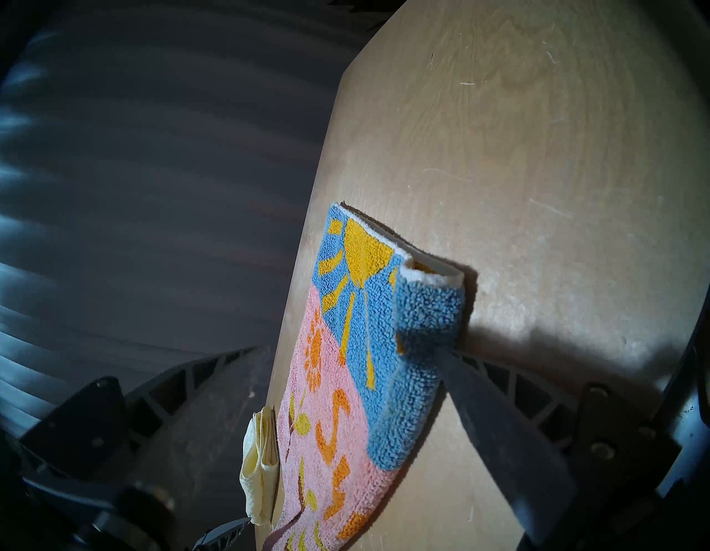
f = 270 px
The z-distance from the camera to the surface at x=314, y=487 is 0.229 metres.
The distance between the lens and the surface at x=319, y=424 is 0.242 metres.
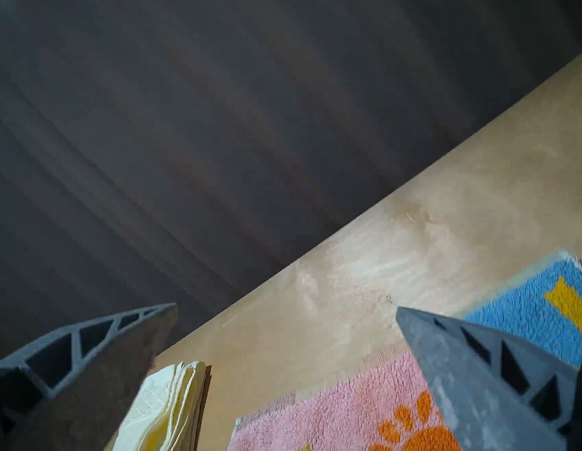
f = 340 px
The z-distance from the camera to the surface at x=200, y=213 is 1.132 metres.
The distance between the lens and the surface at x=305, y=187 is 1.060 metres.
